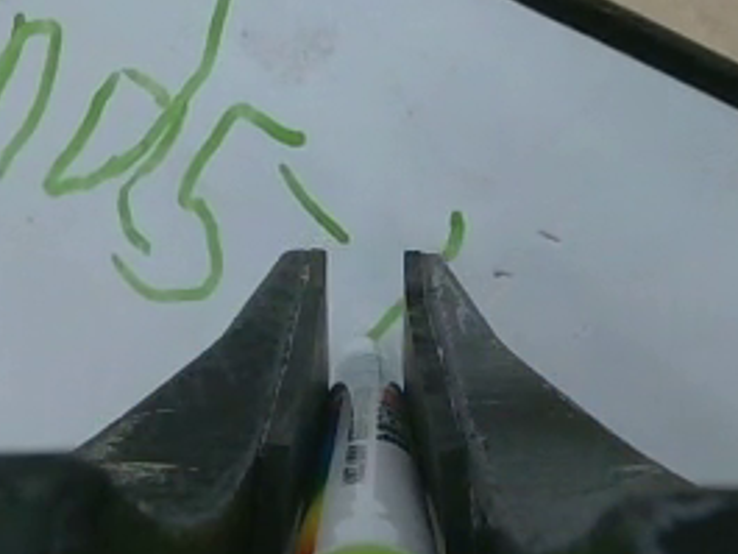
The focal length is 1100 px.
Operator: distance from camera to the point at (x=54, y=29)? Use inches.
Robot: 7.6
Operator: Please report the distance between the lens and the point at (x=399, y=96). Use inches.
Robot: 7.2
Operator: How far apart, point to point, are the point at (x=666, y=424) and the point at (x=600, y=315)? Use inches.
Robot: 0.9
